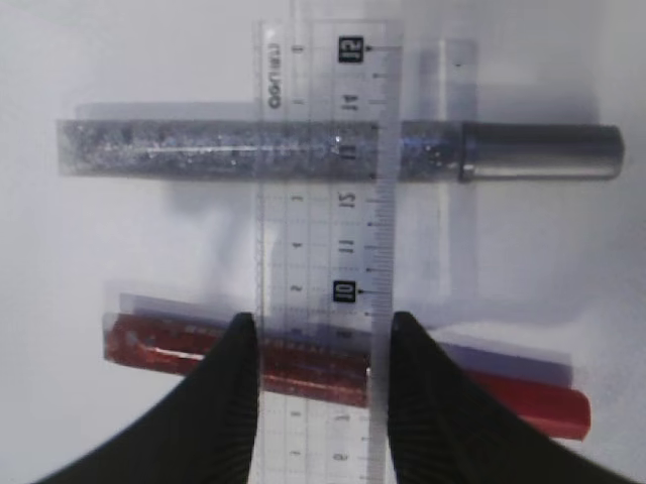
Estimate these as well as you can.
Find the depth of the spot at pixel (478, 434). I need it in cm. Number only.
7.1
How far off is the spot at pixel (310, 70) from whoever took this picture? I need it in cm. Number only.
10.7
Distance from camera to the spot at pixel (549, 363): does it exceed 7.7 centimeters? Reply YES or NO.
YES.
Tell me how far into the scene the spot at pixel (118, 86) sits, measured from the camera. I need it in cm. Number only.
12.8
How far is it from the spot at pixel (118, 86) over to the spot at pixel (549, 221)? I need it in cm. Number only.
11.3
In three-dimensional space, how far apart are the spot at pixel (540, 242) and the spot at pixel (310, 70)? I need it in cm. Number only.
6.9
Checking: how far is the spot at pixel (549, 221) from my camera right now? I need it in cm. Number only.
12.0
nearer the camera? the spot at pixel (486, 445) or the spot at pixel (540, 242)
spot at pixel (486, 445)
